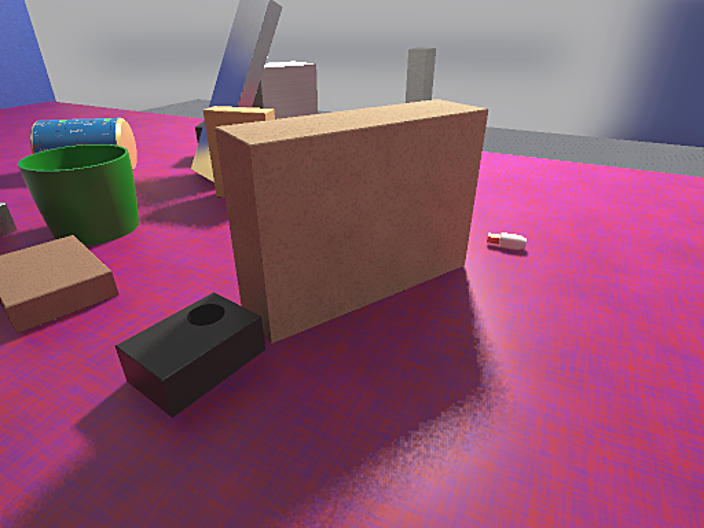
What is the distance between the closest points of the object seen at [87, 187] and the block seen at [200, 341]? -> 19 centimetres.
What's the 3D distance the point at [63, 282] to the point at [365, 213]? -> 23 centimetres.
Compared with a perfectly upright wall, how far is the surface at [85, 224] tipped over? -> 7 degrees.
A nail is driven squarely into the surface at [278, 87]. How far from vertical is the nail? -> 90 degrees.
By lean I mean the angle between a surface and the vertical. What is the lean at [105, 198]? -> 5 degrees.
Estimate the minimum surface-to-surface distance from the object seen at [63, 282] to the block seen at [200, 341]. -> 10 centimetres.
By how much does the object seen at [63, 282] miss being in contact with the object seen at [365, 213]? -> 10 centimetres.
